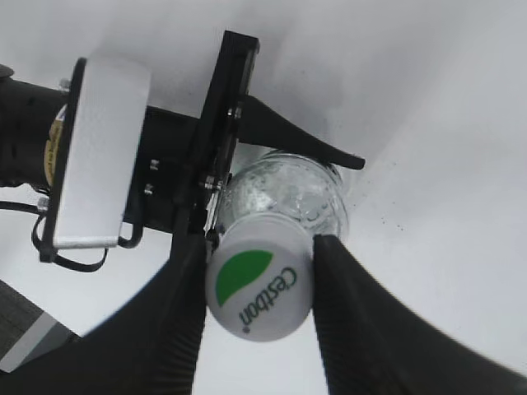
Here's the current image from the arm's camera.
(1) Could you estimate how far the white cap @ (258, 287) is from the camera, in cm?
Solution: 10.7
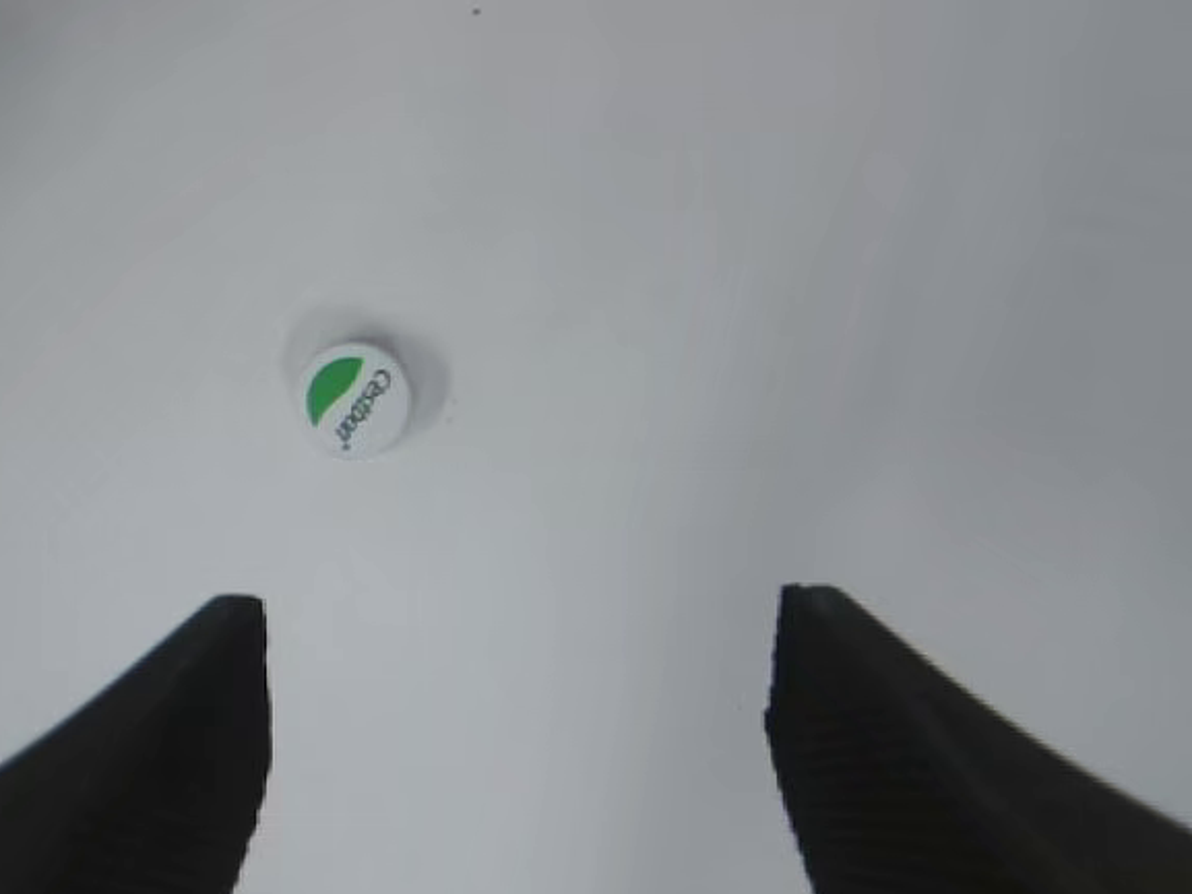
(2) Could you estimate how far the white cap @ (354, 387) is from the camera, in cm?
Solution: 26.1
